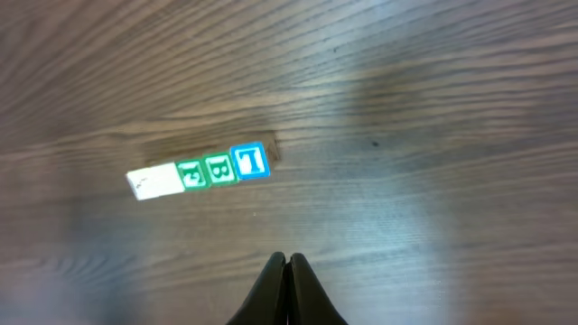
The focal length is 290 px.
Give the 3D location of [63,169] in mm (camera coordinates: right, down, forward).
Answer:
(-271, 10, 354)

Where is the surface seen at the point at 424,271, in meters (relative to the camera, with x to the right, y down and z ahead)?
(0.129, 0.102, 0.270)

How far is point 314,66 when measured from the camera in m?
0.233

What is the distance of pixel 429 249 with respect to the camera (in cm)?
26.2

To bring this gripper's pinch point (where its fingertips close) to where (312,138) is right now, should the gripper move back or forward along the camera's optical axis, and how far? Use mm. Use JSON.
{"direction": "forward", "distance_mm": 160}

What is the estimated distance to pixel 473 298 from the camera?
26.7cm

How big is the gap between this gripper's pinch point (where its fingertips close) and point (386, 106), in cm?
17.4

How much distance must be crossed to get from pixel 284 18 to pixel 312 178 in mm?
136

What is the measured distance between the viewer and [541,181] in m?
0.218

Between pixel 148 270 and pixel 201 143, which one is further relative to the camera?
pixel 148 270

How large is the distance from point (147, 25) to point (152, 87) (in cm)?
5.4

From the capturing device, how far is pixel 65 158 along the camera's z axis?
0.346 m

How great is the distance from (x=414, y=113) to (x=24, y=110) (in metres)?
0.419

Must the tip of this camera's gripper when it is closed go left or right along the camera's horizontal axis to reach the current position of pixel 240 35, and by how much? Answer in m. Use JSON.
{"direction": "left", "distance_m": 0.037}

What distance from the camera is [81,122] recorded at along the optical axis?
1.048ft

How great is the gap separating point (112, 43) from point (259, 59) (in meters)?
0.148

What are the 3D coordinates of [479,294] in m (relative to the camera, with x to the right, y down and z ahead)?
(0.175, 0.122, 0.264)

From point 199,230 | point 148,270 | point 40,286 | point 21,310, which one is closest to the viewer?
point 199,230

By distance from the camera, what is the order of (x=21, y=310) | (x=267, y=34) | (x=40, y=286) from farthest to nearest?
(x=21, y=310), (x=40, y=286), (x=267, y=34)

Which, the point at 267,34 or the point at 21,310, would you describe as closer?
the point at 267,34

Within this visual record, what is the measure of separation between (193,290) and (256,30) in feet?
1.029

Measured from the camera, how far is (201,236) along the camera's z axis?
33.1 cm

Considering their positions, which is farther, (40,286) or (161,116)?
(40,286)

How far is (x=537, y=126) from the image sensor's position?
8.11 inches

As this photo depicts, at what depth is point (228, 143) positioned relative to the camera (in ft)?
0.913

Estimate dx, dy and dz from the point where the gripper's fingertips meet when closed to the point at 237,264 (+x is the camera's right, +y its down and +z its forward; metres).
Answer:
(-0.055, 0.082, 0.237)

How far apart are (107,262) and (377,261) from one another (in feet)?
1.161
